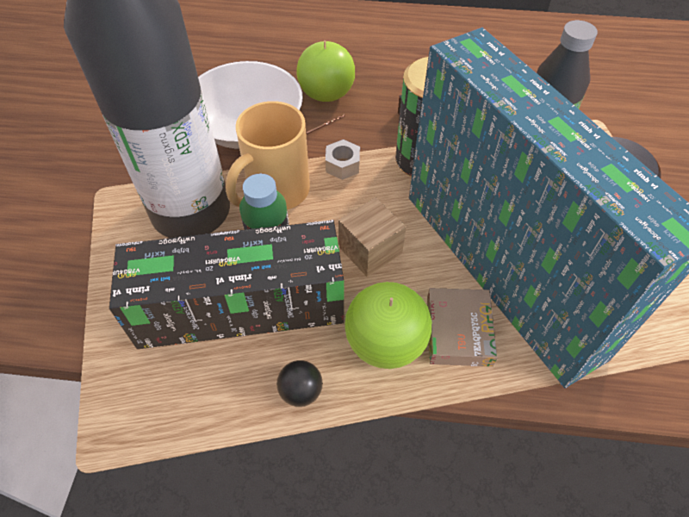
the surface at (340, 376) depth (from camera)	52.2cm
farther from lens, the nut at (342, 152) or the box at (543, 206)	the nut
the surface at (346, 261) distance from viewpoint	59.3cm
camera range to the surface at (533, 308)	50.4cm
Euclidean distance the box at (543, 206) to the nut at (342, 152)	29.3cm
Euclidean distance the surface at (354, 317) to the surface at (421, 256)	13.9cm
